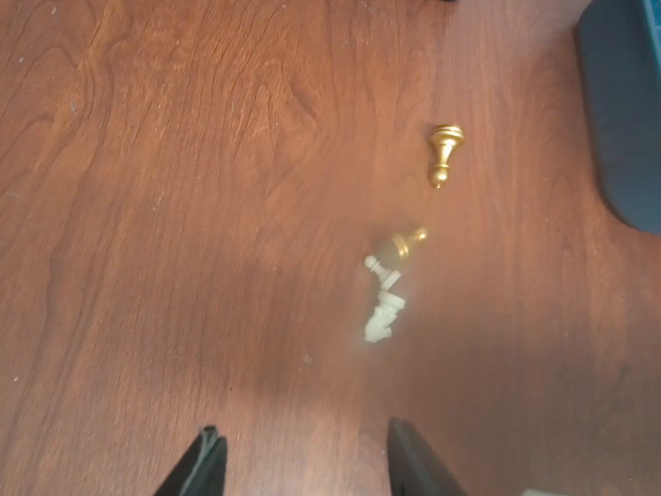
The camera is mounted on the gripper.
> Could you tell me the side and height adjustment to line the gripper up with the gold pawn located at (447, 139)?
103 mm right; 33 mm up.
> What advance is still needed to bring the fingertips level with the gold pawn located at (447, 139)?
201 mm.
